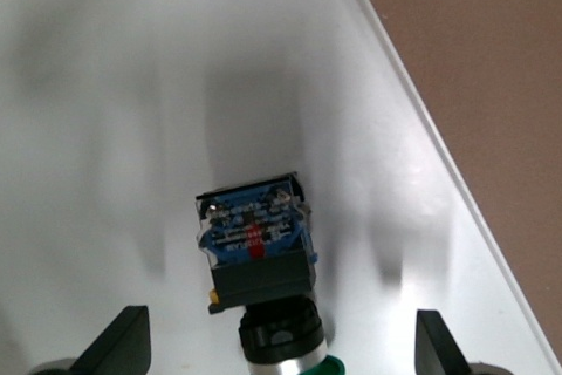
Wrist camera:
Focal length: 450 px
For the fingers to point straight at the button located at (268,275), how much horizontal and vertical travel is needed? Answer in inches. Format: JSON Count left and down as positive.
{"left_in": 0.2, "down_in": -0.8}

